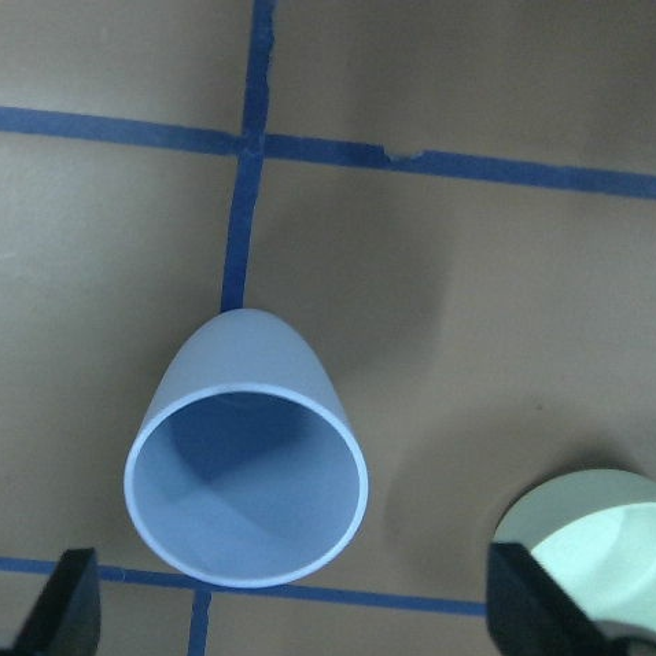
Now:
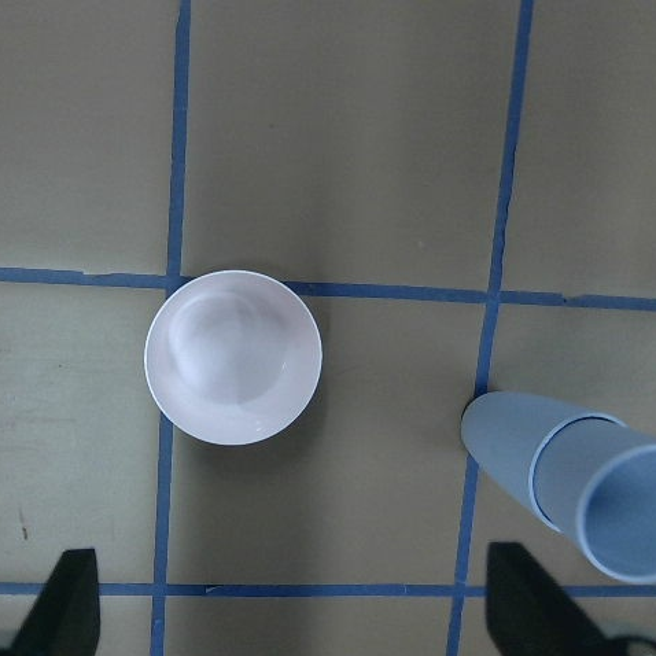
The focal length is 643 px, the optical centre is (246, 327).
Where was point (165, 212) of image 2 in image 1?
out of view
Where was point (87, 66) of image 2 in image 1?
out of view
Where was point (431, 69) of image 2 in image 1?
out of view
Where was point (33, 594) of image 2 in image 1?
out of view
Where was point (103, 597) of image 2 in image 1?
out of view
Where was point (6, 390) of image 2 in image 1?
out of view
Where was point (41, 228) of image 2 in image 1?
out of view
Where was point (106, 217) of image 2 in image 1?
out of view
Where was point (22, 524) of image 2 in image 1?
out of view
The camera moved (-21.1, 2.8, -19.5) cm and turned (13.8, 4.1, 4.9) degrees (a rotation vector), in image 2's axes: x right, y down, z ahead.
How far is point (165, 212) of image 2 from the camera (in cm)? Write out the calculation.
Match in image 1: out of view, so can't triangulate
Depth by eye ≈ 45.2 cm
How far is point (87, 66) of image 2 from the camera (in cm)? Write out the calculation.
Match in image 1: out of view, so can't triangulate
Depth by eye ≈ 43.0 cm
